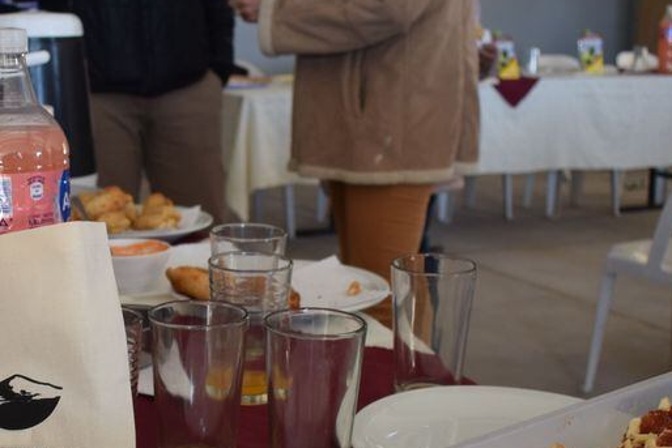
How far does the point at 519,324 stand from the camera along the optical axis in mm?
4572

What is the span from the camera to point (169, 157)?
3036 millimetres

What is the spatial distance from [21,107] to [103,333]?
35cm

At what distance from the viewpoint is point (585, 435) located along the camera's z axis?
0.88 meters

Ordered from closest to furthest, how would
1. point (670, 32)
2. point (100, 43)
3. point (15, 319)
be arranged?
point (15, 319) < point (100, 43) < point (670, 32)

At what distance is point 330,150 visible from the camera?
2.55 m

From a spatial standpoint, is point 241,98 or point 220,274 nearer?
point 220,274

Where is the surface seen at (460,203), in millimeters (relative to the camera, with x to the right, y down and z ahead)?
(768, -120, 7273)

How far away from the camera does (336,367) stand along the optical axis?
0.95m

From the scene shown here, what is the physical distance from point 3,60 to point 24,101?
0.17ft

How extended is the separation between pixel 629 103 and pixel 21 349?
5.51 meters

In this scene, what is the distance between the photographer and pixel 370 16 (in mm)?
2322

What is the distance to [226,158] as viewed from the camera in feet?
16.6

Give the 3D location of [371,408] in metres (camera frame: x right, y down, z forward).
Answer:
(0.03, 0.18, 1.10)

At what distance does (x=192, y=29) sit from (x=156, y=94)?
19cm

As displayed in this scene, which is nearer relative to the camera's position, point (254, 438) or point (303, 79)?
point (254, 438)

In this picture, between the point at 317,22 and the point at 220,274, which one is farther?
the point at 317,22

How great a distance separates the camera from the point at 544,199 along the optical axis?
7635 mm

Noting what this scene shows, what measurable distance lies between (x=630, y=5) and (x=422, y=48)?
331 inches

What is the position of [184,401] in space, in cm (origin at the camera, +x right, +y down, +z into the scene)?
(-13, 16, 98)

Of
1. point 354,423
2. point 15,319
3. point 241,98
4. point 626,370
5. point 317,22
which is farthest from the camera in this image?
point 241,98

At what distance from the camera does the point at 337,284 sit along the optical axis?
1580 mm

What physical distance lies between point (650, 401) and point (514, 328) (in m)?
3.60
